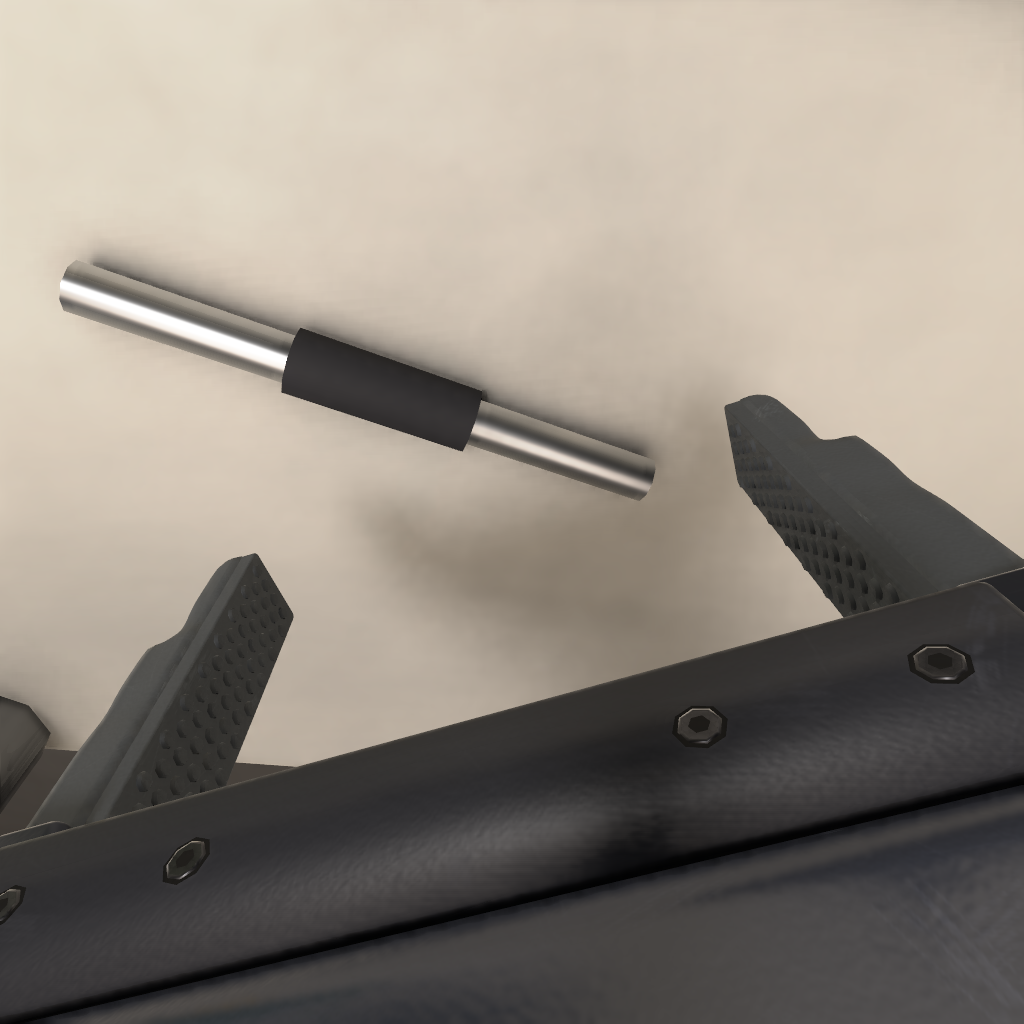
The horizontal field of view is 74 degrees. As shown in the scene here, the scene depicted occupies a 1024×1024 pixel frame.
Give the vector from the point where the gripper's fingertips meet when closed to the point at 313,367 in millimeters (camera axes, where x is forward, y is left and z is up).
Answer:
(49, 56, 45)

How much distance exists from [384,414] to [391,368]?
0.01 metres

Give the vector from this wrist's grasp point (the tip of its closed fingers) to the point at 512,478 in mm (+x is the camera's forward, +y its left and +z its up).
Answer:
(90, -4, 13)

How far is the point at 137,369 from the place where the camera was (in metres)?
0.22

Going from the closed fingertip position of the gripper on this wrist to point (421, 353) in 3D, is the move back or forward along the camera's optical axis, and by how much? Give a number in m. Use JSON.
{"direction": "forward", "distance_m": 0.066}

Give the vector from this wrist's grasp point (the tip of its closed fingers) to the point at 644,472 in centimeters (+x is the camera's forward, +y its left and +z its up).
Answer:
(7.5, -5.0, 1.5)

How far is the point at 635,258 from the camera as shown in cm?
21.1

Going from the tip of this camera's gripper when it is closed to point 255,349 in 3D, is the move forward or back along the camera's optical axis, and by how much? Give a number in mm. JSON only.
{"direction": "forward", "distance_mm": 48}

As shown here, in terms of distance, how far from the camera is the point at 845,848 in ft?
0.15

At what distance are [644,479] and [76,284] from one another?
183 mm

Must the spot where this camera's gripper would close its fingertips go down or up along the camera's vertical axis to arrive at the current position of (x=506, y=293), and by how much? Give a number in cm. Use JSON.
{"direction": "up", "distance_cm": 7.1}

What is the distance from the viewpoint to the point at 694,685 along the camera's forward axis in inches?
2.50

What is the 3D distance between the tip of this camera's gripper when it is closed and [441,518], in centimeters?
9.9

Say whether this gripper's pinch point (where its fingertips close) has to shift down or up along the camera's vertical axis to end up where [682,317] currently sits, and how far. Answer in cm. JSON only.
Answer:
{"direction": "up", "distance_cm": 6.5}

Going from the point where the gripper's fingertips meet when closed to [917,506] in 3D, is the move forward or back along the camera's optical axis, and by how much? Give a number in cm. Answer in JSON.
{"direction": "back", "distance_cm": 6.1}

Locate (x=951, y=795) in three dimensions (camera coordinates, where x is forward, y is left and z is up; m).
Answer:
(0.049, -0.032, -0.021)

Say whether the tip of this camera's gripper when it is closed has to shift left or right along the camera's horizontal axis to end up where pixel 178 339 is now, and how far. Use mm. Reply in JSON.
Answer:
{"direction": "left", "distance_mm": 96}

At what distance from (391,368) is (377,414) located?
0.59 inches

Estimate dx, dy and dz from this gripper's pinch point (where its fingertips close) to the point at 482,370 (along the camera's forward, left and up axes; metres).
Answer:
(0.070, 0.006, 0.049)

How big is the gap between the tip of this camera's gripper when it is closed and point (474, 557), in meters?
0.11
